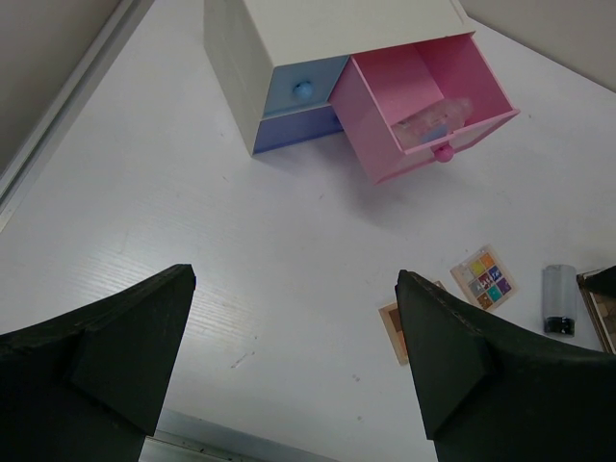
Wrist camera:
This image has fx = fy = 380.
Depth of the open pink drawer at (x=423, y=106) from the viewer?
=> about 42.9 centimetres
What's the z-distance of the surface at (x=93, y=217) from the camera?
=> about 38.9 centimetres
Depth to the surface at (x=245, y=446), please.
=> about 36.5 centimetres
